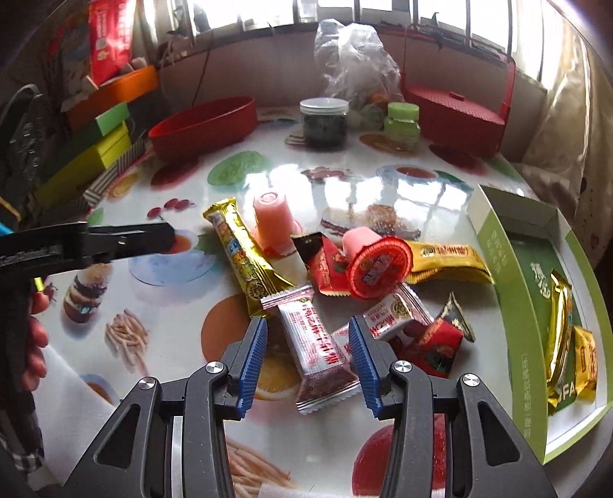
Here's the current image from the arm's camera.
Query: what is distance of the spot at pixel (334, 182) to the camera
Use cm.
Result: 24.5 centimeters
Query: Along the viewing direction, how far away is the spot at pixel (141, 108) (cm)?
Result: 41.3 centimeters
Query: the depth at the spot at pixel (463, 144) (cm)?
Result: 29.7 centimeters
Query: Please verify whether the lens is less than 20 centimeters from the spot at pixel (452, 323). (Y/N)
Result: Y
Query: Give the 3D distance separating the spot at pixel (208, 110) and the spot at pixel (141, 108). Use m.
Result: 0.229 meters
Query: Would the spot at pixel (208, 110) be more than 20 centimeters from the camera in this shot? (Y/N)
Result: Y
